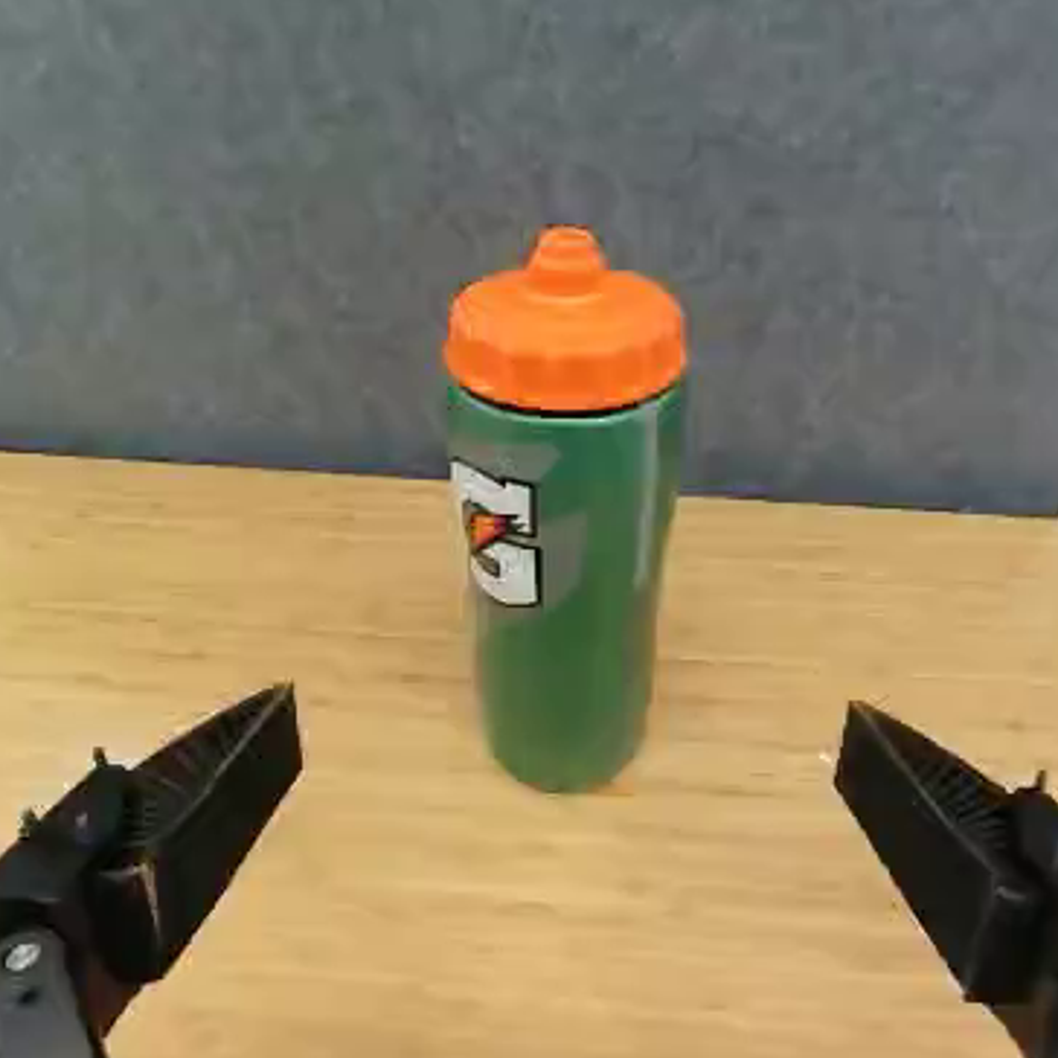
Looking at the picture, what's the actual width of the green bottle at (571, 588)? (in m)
Approx. 0.067 metres.

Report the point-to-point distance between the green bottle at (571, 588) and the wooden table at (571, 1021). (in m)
Approx. 0.148 metres.

